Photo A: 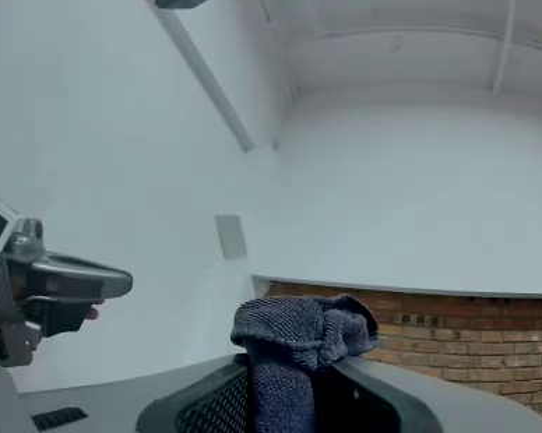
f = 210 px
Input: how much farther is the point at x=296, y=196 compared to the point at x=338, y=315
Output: 1.125m
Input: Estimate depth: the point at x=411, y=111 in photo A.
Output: 1.286m
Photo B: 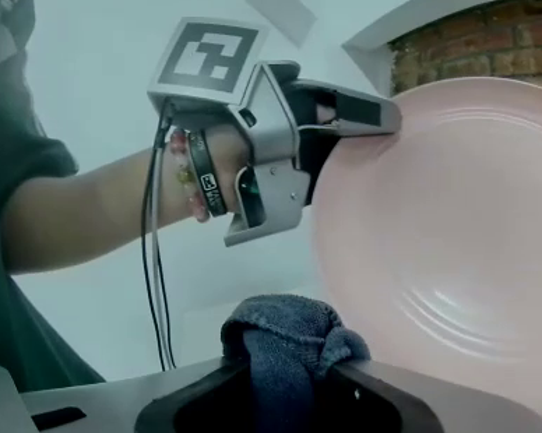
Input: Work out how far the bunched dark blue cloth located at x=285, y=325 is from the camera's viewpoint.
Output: 0.088m
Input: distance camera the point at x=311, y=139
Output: 0.157m
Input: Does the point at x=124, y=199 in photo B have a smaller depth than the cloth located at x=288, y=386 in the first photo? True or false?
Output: false
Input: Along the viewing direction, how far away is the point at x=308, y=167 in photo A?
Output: 1.314m
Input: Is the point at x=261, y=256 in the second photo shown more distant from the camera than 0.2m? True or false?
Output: true
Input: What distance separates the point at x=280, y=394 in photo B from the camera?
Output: 0.072m
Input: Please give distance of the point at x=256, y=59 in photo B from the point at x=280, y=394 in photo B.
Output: 0.178m
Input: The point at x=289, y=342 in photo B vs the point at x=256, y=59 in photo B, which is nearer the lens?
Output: the point at x=289, y=342 in photo B
